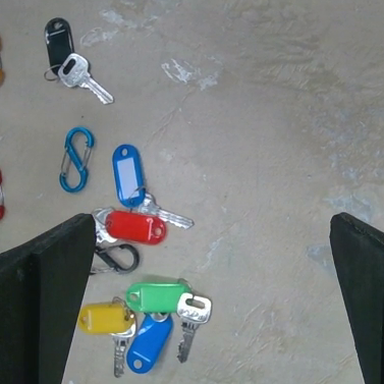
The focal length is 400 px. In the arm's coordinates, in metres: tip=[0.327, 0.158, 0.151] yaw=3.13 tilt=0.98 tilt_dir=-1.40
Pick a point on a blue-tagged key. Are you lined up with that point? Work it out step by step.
Blue-tagged key: at (126, 174)
Where the gripper would land if it went straight down: (262, 213)
Offset right in the picture ≈ -0.101 m
Offset up in the picture ≈ 0.029 m
Picture right, in the arm's axes = (cos(yaw), sin(yaw)) = (cos(3.13), sin(3.13)) = (-1.000, 0.012)
Picture up, in the arm's axes = (-sin(yaw), cos(yaw)) = (-0.012, -1.000)
Move = offset right · picture right + offset up · picture up = -0.101 · (-1.000, 0.012) + 0.029 · (-0.012, -1.000) = (0.101, -0.030) m
New position = tip + move = (0.327, 0.158) + (0.101, -0.030) = (0.428, 0.128) m
Distance to move = √(0.101² + (-0.030)²) = 0.105 m
Lined up (within 0.02 m)? 0.105 ≥ 0.02, so no
